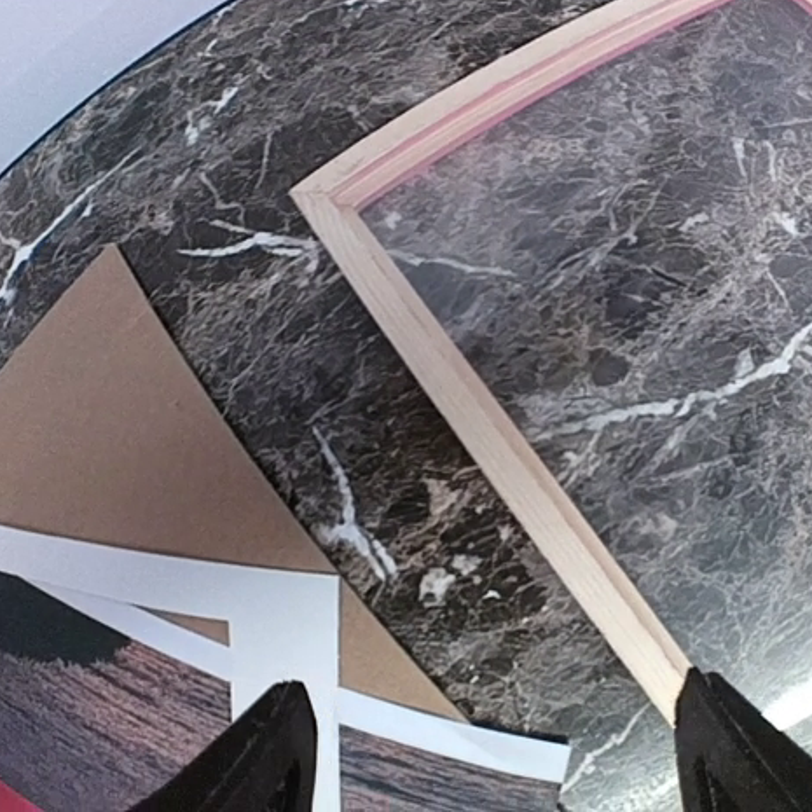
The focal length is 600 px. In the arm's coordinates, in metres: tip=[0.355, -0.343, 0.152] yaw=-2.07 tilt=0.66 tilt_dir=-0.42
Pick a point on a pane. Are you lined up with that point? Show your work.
Pane: at (739, 297)
Going straight down, the gripper lands at: (516, 615)
Offset right in the image ≈ 0.101 m
Offset up in the image ≈ 0.127 m
Image right, in the arm's axes = (cos(yaw), sin(yaw)) = (cos(-2.07), sin(-2.07)) = (-0.479, -0.878)
Image up, in the arm's axes = (-sin(yaw), cos(yaw)) = (0.878, -0.479)
Move = offset right * image right + offset up * image up = 0.101 * (-0.479, -0.878) + 0.127 * (0.878, -0.479) = (0.063, -0.150) m
New position = tip + move = (0.355, -0.343) + (0.063, -0.150) = (0.418, -0.493) m
Distance to move = sqrt(0.063^2 + (-0.150)^2) = 0.163 m
Lined up (within 0.02 m)? 0.163 >= 0.02, so no
